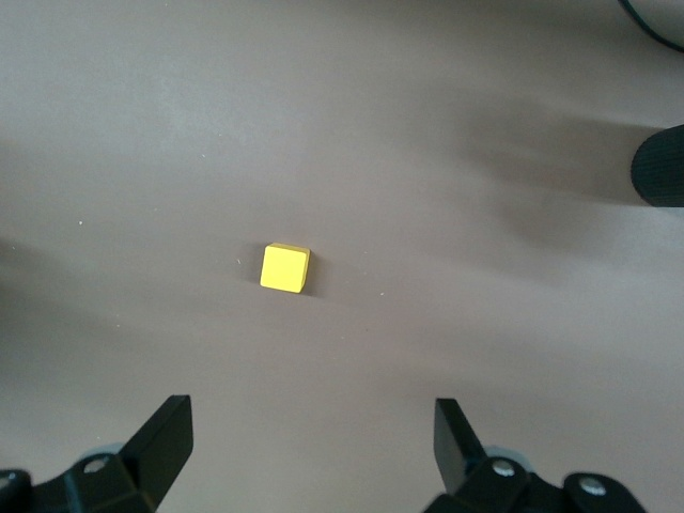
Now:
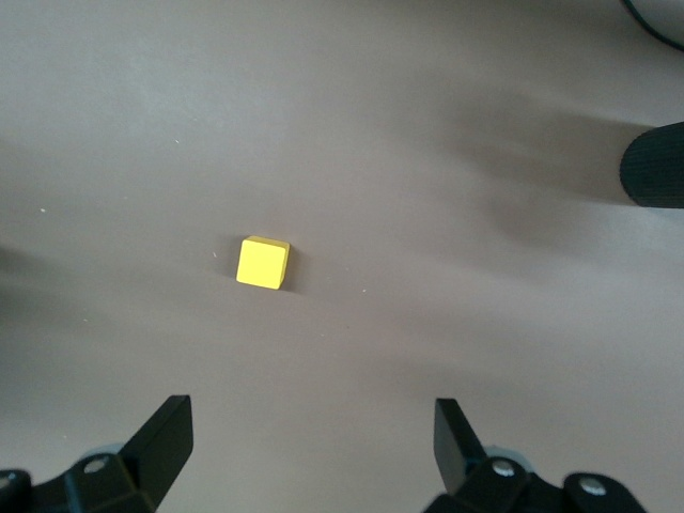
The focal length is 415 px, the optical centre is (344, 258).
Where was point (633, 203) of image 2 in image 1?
[645, 203]
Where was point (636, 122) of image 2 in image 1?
[645, 124]
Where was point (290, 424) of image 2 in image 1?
[312, 426]
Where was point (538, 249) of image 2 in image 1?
[552, 251]
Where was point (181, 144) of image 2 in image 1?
[207, 158]
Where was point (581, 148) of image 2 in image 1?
[592, 151]
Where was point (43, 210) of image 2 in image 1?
[80, 222]
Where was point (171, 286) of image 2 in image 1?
[198, 293]
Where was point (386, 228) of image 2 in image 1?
[402, 233]
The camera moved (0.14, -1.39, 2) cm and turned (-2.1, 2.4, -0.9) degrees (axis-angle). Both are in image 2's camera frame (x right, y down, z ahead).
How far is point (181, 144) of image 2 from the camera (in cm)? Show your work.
Same point in image 1: (207, 158)
Lens distortion: small
Without the rotation = (207, 158) rotated by (2.1, -2.4, 0.9) degrees = (188, 138)
Parallax in x = 188 − 181 = 7 px, too small to triangulate
Depth by eye ≈ 50.0 cm
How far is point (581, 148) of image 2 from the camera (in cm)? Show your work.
Same point in image 1: (592, 151)
Lens distortion: small
Without the rotation = (592, 151) rotated by (2.1, -2.4, 0.9) degrees = (573, 141)
Parallax in x = 573 − 581 = -8 px, too small to triangulate
Depth by eye ≈ 49.7 cm
